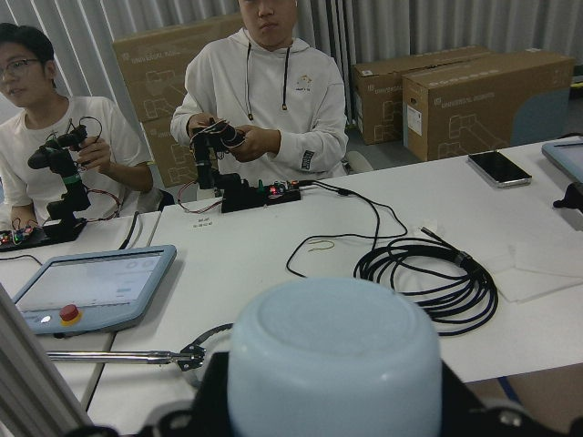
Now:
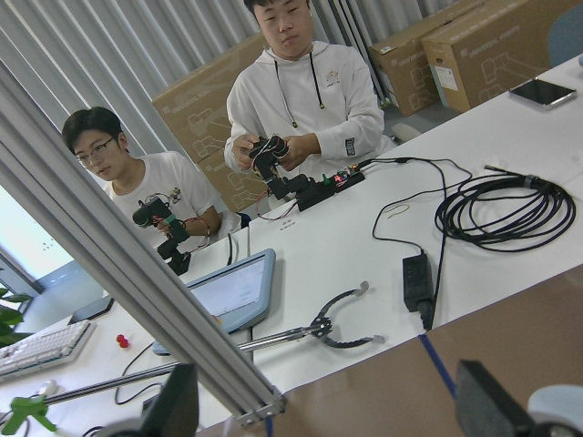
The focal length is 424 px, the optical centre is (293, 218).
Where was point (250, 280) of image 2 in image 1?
[136, 276]
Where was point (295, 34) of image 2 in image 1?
[274, 22]
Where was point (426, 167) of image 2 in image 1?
[365, 207]
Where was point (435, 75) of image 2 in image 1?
[405, 113]
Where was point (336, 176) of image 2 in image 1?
[272, 186]
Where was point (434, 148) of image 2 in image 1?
[379, 190]
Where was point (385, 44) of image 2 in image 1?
[368, 67]
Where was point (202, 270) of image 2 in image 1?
[91, 246]
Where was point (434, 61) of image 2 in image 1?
[408, 100]
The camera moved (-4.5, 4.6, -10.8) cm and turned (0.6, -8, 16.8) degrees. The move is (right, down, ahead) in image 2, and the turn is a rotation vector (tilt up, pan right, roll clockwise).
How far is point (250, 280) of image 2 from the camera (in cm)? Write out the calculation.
Same point in image 1: (136, 276)
Lens distortion: small
Without the rotation = (136, 276) rotated by (-0.6, 8, -16.8) degrees = (222, 311)
Parallax in y = 311 − 280 = 31 px
Pixels from centre = 311 − 218 = 93 px
Depth = (focal length × move down − pixels from centre × move ahead) ÷ parallax = (424 × 4.6 − 93 × (-10.8)) ÷ 31 = (1950.4 − (-1004.4)) ÷ 31 = 2954.8 ÷ 31 = 95.3 cm
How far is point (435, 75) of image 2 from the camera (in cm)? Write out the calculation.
Same point in image 1: (405, 113)
Lens distortion: small
Without the rotation = (405, 113) rotated by (-0.6, 8, -16.8) degrees = (433, 75)
Parallax in x = 433 − 435 = -2 px, too small to triangulate
Depth ≈ 274.9 cm
